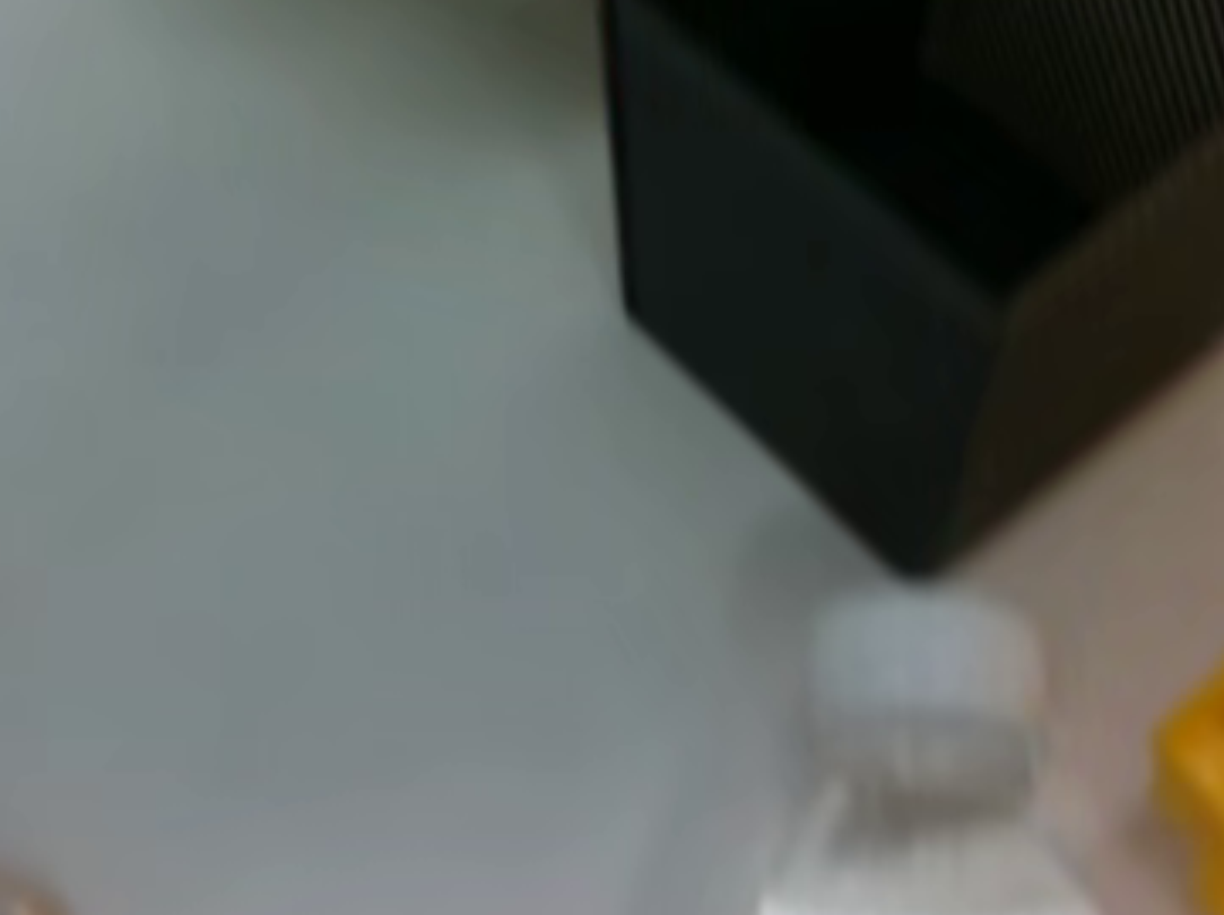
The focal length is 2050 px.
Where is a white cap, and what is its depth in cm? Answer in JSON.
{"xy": [896, 652], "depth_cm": 29.2}
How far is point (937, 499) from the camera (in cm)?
29.3
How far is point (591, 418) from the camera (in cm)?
35.0
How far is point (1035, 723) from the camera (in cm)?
28.9
